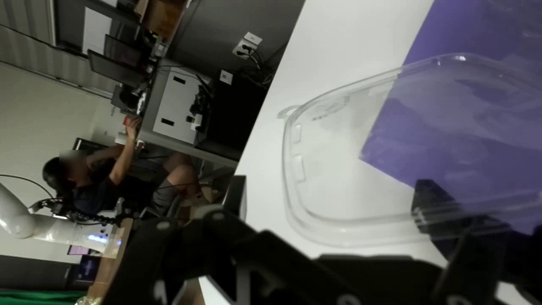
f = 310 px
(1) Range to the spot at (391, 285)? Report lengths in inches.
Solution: 3.4in.
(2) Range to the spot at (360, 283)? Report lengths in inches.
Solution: 3.4in.
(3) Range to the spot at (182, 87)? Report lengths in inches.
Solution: 84.2in.
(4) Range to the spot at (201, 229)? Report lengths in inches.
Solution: 4.4in.
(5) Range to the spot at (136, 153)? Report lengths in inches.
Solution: 88.5in.
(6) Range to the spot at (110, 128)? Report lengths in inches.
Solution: 148.5in.
